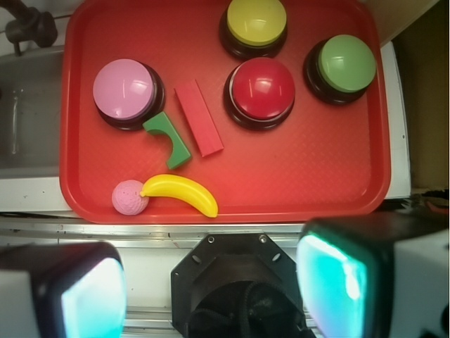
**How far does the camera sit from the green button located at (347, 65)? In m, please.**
0.266 m

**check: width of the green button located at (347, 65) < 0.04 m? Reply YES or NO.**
NO

